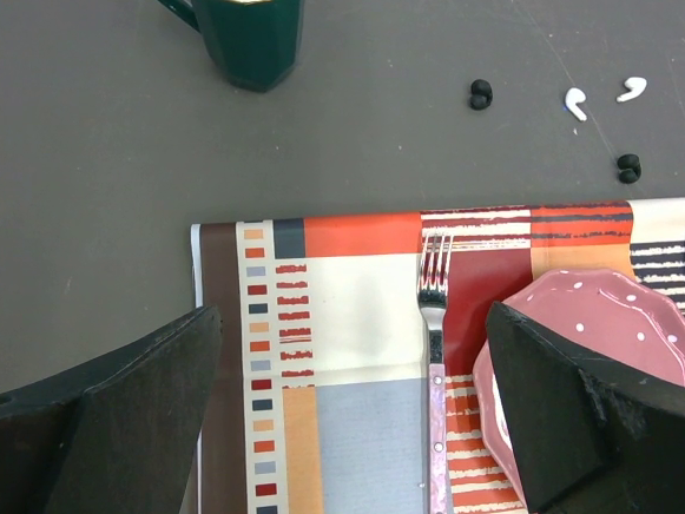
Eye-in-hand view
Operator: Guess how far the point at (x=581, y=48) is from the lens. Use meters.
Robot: Approx. 0.449 m
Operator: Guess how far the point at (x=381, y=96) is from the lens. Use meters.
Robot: Approx. 0.412 m
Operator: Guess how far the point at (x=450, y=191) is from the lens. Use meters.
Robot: Approx. 0.392 m
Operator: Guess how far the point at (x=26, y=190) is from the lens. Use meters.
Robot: Approx. 0.358 m
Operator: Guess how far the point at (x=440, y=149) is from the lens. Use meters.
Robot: Approx. 0.403 m
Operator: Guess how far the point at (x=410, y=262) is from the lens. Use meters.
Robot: Approx. 0.363 m
